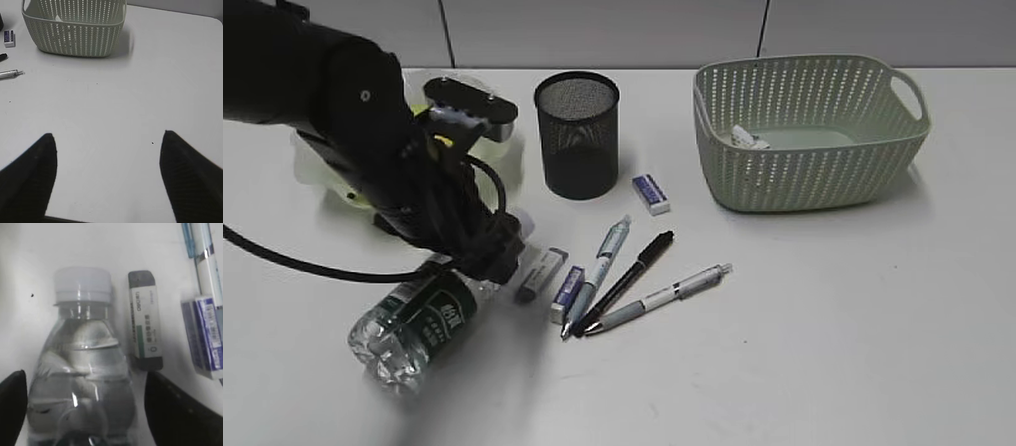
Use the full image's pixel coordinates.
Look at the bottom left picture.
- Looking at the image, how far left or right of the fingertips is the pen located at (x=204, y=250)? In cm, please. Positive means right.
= 7.8
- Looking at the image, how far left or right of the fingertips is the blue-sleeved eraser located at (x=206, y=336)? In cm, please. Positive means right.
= 7.3
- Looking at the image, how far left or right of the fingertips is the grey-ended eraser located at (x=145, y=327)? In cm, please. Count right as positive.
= 3.9
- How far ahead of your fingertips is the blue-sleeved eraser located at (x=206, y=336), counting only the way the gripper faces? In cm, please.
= 3.0
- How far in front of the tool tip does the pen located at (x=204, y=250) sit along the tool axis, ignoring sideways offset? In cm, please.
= 6.2
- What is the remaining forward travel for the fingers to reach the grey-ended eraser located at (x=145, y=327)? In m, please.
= 0.039
